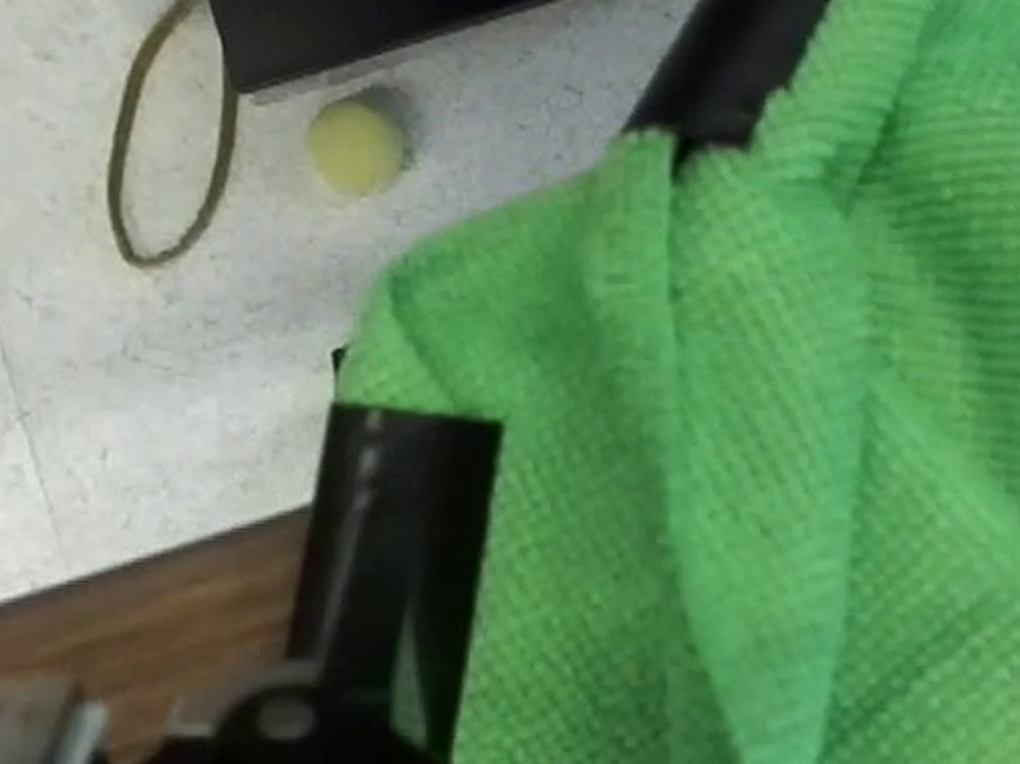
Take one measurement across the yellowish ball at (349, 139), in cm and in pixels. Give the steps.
Real size: about 5.7 cm
Edge pixels: (322, 109), (390, 184)
Size in the image = sqrt((390 - 322)^2 + (184 - 109)^2) = 101 px
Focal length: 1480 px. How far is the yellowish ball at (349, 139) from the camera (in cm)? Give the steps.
Depth = focal length * real size / size in the image = 1480 * 5.7 / 101 = 83.5 cm
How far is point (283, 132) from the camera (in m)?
0.861
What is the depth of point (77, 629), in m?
0.180
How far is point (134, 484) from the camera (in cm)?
87.8
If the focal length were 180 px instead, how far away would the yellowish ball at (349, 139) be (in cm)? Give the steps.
Depth = focal length * real size / size in the image = 180 * 5.7 / 101 = 10.2 cm
